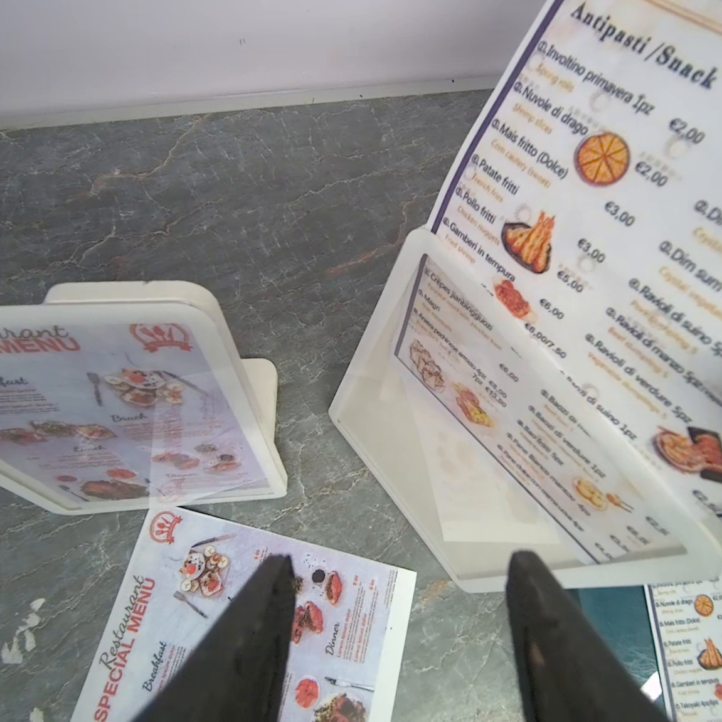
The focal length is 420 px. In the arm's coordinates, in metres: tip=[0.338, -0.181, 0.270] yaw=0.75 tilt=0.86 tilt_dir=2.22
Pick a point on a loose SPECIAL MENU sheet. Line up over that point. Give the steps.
Loose SPECIAL MENU sheet: pixel (345, 635)
Where the gripper would land: (357, 539)
Error right in the image ~ -0.006 m
Error up in the image ~ -0.060 m
Image right, in the arm's axes = (cos(yaw), sin(yaw)) = (cos(0.75), sin(0.75)) = (0.732, 0.682)
Image up, in the arm's axes = (-sin(yaw), cos(yaw)) = (-0.682, 0.732)
Move = error right * image right + error up * image up = -0.006 * (0.732, 0.682) + (-0.060) * (-0.682, 0.732) = (0.037, -0.048) m
Goal = tip + move = (0.338, -0.181) + (0.037, -0.048) = (0.375, -0.229) m
Distance to move = sqrt(0.037**2 + (-0.048)**2) = 0.061 m
Lined up to begin with (within 0.02 m)? 0.061 >= 0.02, so no
